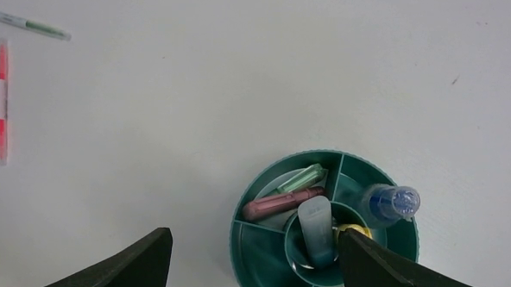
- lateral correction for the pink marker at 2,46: left
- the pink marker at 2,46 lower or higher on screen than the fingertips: higher
